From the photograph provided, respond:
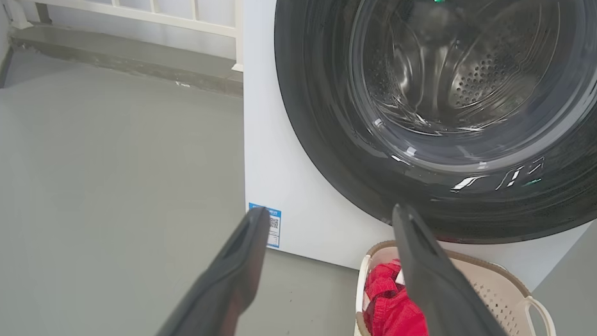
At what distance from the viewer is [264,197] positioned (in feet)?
2.005

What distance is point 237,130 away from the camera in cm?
103.4

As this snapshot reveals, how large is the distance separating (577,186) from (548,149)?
65 mm

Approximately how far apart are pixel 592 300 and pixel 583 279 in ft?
0.211

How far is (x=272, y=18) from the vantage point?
42.4 cm

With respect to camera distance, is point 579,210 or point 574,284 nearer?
point 579,210

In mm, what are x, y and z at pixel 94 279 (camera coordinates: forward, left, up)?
(566, 359, -198)

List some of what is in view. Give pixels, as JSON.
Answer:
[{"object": "low grey concrete kerb", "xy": [126, 58]}]

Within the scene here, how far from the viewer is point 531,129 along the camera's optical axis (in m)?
0.424

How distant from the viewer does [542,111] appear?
0.411m

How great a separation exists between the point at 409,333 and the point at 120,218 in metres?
0.613

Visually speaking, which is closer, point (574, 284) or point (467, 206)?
point (467, 206)

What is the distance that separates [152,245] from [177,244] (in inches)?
1.84

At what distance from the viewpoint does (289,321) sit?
1.795 ft

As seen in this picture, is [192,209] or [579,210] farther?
[192,209]

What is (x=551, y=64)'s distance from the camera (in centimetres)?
38.6

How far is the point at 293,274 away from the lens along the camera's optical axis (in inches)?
24.70

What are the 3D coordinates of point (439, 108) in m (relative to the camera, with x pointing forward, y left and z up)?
(0.468, -0.219, 0.092)
